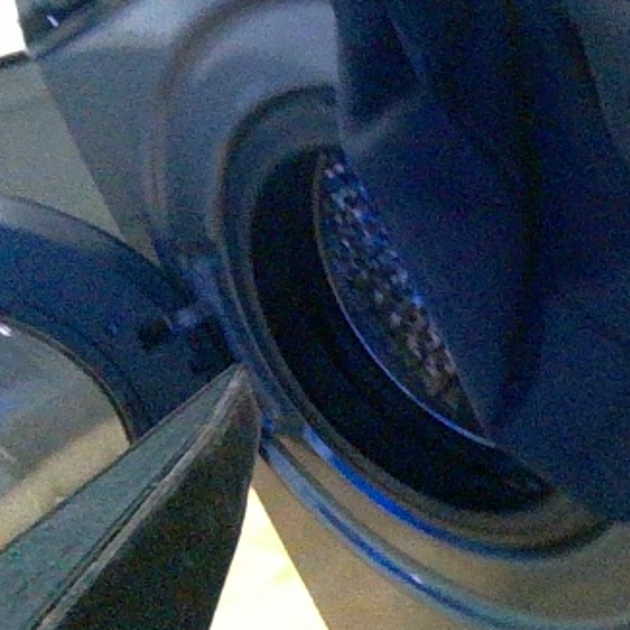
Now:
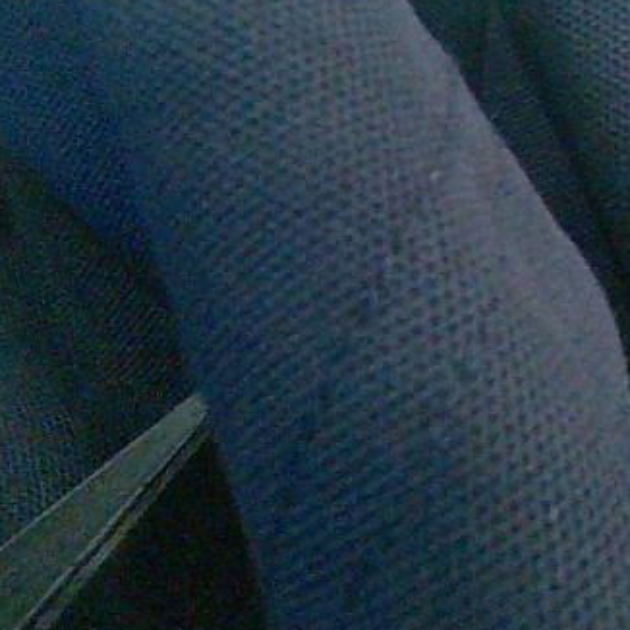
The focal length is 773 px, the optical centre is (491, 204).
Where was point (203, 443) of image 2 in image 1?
on the gripper
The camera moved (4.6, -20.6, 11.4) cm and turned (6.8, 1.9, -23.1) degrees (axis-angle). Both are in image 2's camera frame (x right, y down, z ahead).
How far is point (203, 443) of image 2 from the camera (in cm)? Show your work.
In image 1: it moves with the camera, so can't triangulate
Estimated depth ≈ 7.9 cm
